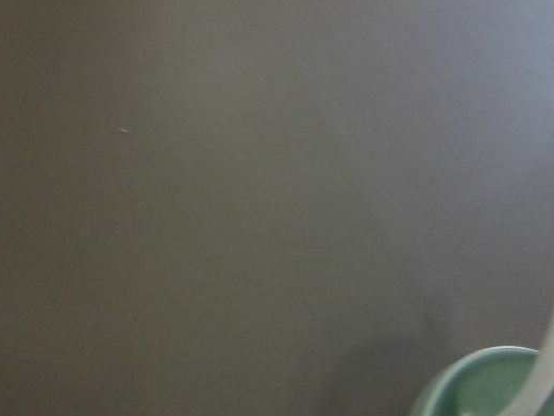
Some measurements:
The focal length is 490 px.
The bowl at (446, 410) is at a depth of 280 mm.
From the lens, the spoon handle at (546, 367) is about 273 mm away.
As the crow flies, the spoon handle at (546, 367) to the bowl at (446, 410) is 61 mm.
The estimated depth of the spot at pixel (404, 140) from the camera is 363 mm.
Relative to the camera, the spot at pixel (501, 195) sits at a depth of 368 mm.
